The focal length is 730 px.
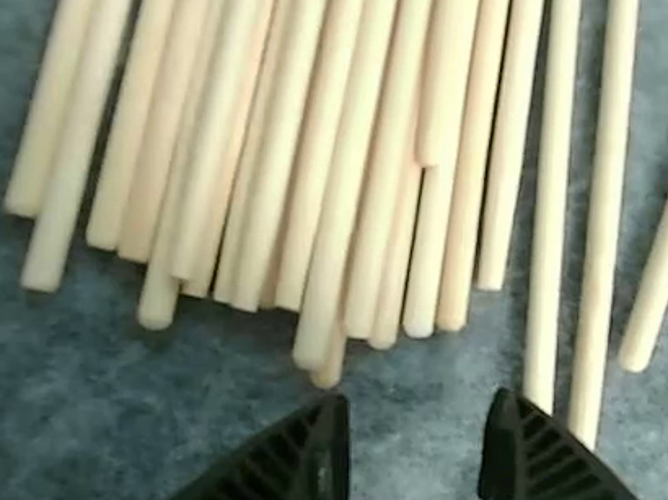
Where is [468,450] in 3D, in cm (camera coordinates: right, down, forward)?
(2.7, 4.1, 14.5)

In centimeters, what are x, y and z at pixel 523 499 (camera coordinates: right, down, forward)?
(2.6, 3.4, 9.8)

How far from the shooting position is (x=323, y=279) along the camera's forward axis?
13.9 cm

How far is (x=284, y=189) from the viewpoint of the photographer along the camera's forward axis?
0.466 feet

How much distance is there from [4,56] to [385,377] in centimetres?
9.9

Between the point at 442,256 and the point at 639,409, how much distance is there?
54 millimetres

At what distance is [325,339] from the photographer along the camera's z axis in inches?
5.42

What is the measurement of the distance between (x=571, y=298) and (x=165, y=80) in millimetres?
95

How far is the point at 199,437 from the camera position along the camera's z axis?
0.463ft

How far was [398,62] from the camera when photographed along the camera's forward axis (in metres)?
0.150

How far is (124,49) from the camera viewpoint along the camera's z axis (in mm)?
151

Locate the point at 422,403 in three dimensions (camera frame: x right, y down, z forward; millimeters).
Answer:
(18, 31, 146)

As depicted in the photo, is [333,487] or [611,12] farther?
[611,12]

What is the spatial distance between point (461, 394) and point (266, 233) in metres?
0.051

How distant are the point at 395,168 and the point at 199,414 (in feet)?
0.200

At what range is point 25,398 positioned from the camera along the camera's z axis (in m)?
0.140

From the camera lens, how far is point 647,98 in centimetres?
16.8

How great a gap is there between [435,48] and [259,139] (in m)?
0.041

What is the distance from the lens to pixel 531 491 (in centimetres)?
10.0
